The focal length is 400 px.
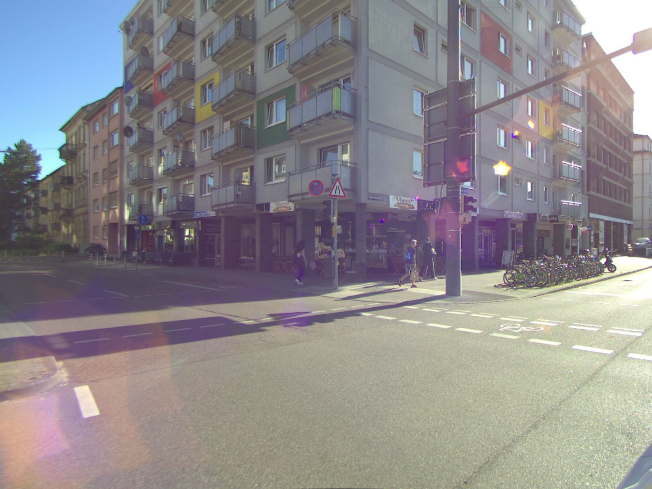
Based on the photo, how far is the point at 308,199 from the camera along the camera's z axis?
1757 cm

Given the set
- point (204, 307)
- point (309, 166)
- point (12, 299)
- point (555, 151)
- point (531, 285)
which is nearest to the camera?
point (204, 307)

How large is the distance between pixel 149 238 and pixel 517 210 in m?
29.6

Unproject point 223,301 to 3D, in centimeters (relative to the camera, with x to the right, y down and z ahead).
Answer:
(-287, 155, 1156)

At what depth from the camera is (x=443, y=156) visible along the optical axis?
1394 cm

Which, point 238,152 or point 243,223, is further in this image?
point 243,223

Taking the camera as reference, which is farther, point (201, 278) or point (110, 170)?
point (110, 170)

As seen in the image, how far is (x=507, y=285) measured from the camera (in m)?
14.9

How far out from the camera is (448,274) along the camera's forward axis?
42.7 ft

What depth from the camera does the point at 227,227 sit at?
24395 mm

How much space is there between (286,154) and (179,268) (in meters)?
10.1

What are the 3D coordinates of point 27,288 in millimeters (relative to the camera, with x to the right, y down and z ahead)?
(-10691, 1517, 14947)

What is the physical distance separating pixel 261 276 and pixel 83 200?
40.9 m

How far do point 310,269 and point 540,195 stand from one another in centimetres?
1885

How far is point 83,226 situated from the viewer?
164 feet

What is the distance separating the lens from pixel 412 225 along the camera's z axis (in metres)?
22.1

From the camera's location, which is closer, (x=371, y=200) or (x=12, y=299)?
(x=12, y=299)

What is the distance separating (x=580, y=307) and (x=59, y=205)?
2661 inches

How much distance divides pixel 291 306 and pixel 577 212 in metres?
29.0

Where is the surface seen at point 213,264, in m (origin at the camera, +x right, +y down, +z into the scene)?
(-7.58, 1.33, 27.79)

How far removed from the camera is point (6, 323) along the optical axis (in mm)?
8162

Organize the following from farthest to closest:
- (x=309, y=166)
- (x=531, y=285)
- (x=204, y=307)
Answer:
(x=309, y=166) → (x=531, y=285) → (x=204, y=307)

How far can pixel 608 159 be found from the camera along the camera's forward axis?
40799 millimetres
